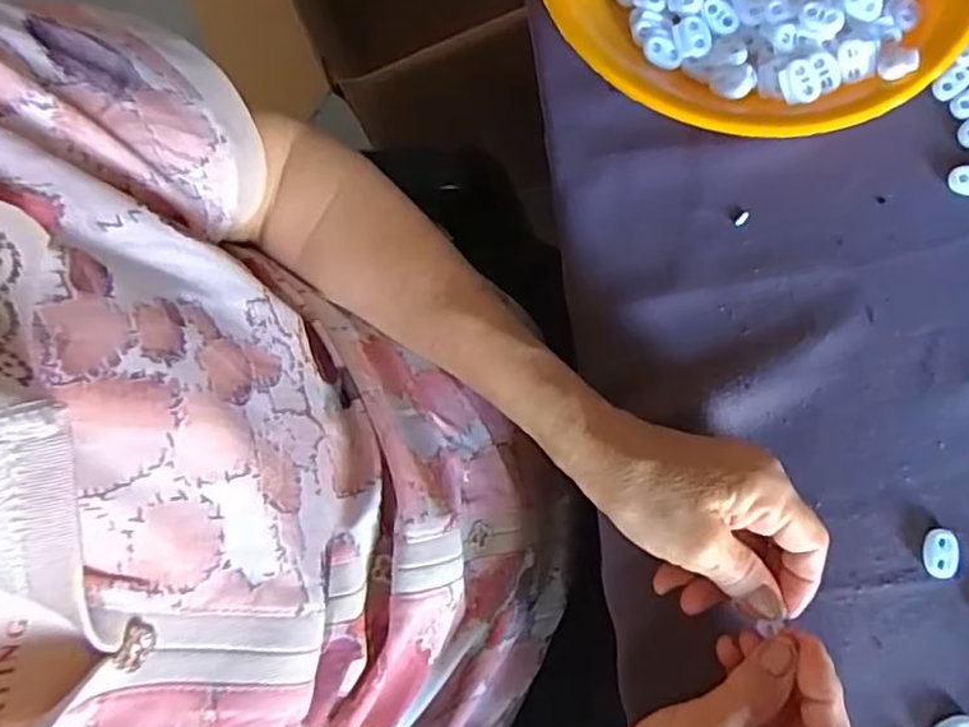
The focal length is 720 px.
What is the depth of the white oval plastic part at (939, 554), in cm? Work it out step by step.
Edge pixels: (941, 528), (941, 580)
Real span ≈ 2.5 cm
Span in the image = 580 − 528 = 52 px
Distance = focal length × real span / span in the image = 720 × 2.5 / 52 = 34.6 cm
